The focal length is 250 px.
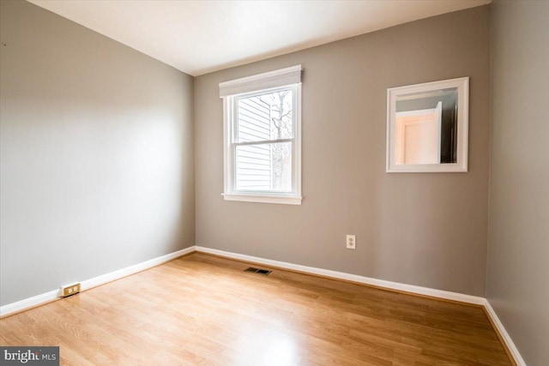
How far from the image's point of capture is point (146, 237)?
295 cm

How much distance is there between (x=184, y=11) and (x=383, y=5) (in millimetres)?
1686

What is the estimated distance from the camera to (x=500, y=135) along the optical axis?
1787mm

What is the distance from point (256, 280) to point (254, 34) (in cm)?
251

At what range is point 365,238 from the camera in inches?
97.0

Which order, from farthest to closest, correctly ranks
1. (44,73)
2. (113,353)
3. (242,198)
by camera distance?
(242,198), (44,73), (113,353)

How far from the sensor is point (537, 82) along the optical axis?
131cm

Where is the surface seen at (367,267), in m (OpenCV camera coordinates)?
(0.93, 0.85, 2.47)

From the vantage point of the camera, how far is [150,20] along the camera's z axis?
2.27 meters

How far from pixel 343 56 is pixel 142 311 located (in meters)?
2.97

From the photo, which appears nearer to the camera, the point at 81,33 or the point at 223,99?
the point at 81,33

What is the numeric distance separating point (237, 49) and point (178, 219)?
2.27 m

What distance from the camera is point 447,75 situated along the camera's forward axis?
2111 mm

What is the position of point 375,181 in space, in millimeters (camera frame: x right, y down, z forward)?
(977, -17, 2398)

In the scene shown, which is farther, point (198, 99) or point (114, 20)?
point (198, 99)

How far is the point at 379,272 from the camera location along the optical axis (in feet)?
7.93

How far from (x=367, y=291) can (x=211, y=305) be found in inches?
56.1

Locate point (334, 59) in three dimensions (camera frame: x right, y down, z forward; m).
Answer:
(0.62, -1.29, 2.59)

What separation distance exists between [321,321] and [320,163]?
1510 millimetres

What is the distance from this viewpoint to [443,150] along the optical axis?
2123 millimetres

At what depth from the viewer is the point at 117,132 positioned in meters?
2.62

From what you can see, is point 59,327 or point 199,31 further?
point 199,31

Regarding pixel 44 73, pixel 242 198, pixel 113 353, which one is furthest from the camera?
pixel 242 198
